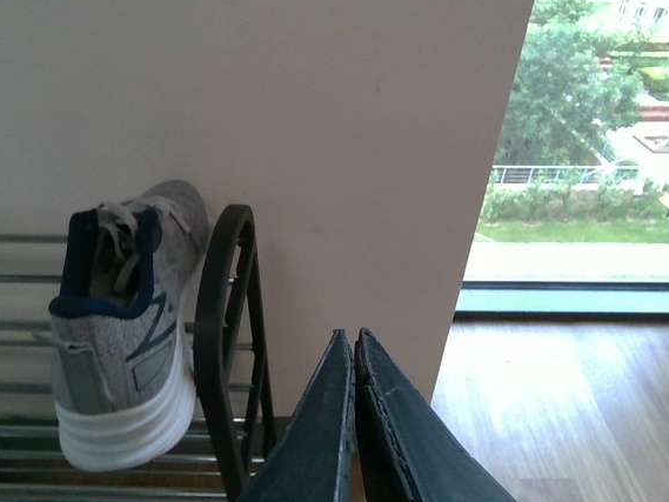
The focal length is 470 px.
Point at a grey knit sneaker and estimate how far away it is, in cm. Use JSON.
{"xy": [122, 386], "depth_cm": 24.8}
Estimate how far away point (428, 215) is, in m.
0.495
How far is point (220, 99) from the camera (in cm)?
41.9
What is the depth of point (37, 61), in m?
0.400
